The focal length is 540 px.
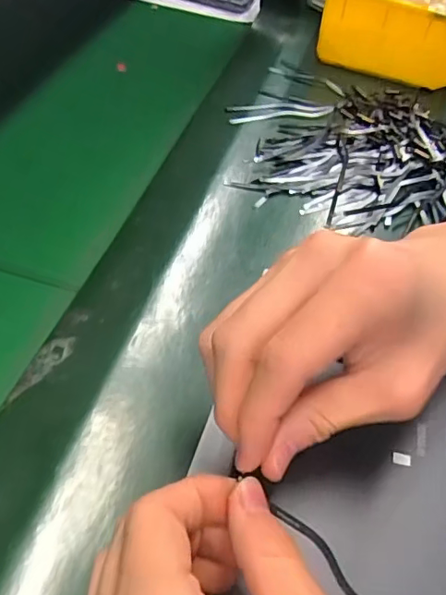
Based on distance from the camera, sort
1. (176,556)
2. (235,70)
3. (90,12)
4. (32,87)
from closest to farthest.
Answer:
(176,556) → (235,70) → (90,12) → (32,87)

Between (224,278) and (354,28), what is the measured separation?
10.96 inches

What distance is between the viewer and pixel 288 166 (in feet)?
1.283

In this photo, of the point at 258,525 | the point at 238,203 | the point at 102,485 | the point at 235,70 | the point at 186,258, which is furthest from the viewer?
the point at 235,70

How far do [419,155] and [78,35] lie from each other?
441 millimetres

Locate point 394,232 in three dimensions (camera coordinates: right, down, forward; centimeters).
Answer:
(12.0, -4.6, 36.6)

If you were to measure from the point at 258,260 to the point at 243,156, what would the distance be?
0.098 metres

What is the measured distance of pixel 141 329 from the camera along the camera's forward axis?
29.6cm

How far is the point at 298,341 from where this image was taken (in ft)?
0.604

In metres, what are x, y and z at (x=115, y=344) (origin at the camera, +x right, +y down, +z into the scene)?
(-0.056, 0.024, 0.288)

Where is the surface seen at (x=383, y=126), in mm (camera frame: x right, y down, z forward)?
(125, -134, 405)

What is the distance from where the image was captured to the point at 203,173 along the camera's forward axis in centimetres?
37.6

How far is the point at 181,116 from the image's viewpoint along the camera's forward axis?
1.474 ft

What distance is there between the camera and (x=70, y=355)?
0.922 feet

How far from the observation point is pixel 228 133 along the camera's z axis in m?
0.408

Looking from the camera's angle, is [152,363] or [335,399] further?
[152,363]

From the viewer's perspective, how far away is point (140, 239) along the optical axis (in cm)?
33.3

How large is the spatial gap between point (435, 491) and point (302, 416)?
99mm

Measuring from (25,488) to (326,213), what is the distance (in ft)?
0.806

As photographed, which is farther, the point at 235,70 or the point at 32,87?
the point at 32,87

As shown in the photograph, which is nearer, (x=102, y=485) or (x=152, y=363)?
(x=102, y=485)

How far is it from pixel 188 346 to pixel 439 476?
0.464 feet

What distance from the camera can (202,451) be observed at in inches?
10.10
